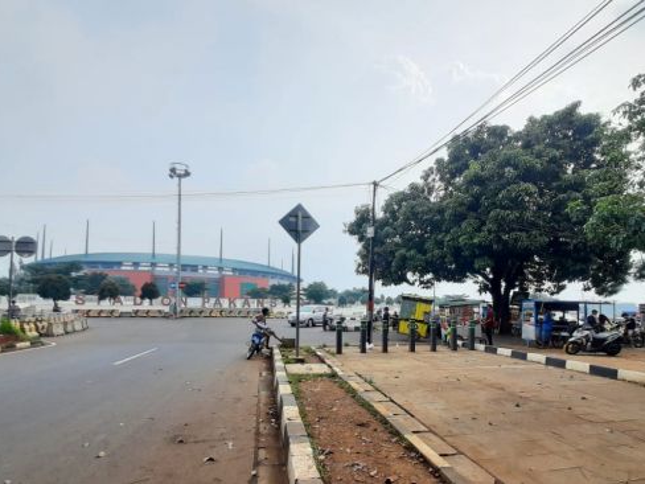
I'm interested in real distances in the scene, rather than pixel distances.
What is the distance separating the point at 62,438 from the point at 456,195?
761 inches

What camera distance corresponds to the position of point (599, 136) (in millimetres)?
19815

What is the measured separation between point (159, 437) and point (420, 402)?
3731 millimetres

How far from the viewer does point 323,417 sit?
5.99 m

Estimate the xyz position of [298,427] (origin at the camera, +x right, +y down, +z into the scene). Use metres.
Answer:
(-0.27, 2.02, 5.19)

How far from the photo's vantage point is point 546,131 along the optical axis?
21.7m

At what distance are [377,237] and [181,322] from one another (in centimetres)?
1533

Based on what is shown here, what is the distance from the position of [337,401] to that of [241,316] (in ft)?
129

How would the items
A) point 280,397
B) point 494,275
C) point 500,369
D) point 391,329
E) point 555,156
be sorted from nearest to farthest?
point 280,397, point 500,369, point 555,156, point 494,275, point 391,329

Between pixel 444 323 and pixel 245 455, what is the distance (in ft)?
71.3

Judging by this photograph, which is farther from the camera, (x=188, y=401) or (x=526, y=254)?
(x=526, y=254)

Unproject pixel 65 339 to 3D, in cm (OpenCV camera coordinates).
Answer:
(-1035, 392, 1918)

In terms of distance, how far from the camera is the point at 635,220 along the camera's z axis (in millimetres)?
10077

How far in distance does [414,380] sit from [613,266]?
16.8 m

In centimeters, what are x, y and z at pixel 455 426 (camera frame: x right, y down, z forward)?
(159, 221, 575)

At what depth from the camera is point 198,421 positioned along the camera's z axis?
20.4 ft

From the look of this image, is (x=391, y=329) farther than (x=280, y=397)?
Yes

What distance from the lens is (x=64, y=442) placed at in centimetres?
510

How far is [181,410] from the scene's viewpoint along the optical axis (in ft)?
22.1

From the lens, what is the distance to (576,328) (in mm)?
17486

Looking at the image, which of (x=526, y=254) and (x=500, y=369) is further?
(x=526, y=254)

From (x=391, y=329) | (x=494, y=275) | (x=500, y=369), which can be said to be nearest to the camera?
(x=500, y=369)

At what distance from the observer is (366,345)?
673 inches
